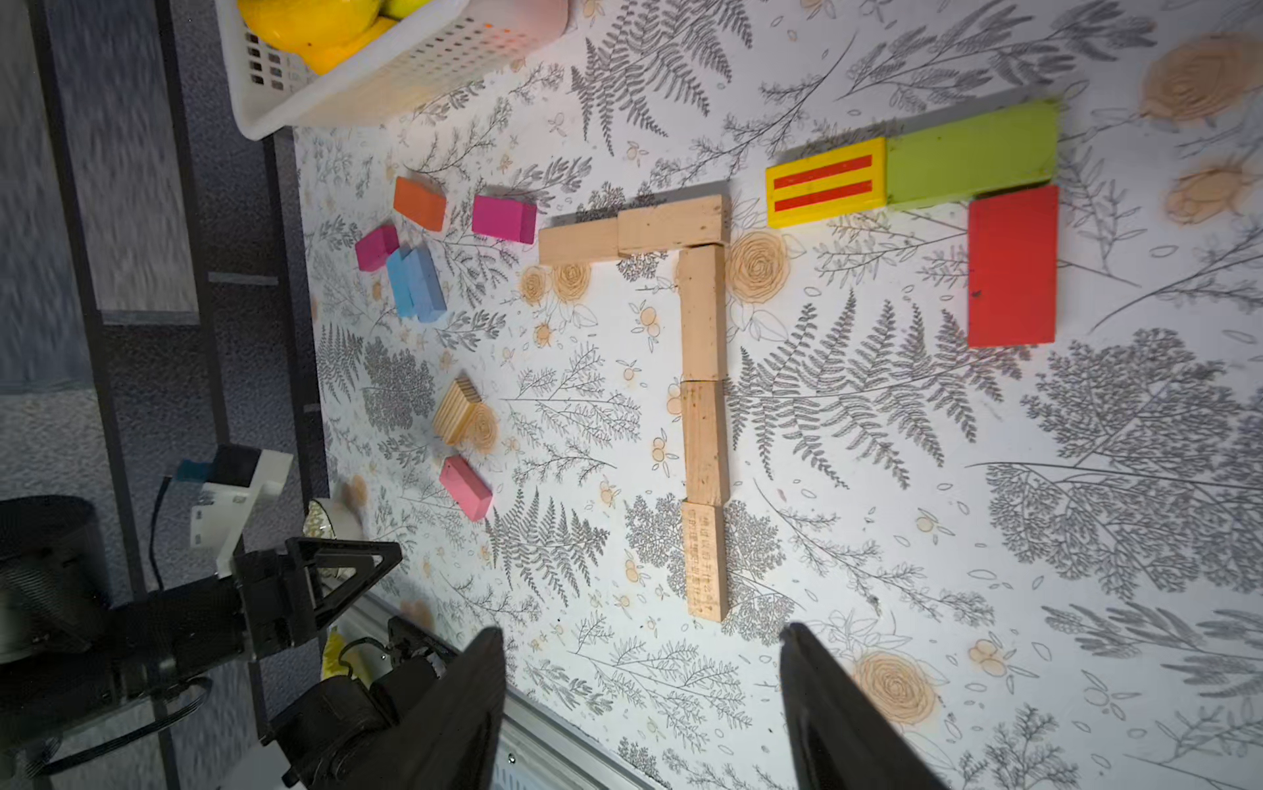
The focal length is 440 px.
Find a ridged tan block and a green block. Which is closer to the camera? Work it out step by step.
Ridged tan block: pixel (454, 413), depth ≈ 42.4 cm
Green block: pixel (993, 152), depth ≈ 19.0 cm
Comparison: 19.0 < 42.4
Closer: green block
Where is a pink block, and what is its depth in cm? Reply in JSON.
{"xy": [502, 218], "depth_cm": 35.7}
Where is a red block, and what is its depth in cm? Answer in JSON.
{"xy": [1010, 220], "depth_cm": 18.9}
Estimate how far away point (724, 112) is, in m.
0.264
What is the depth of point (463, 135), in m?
0.391
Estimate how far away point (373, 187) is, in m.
0.479
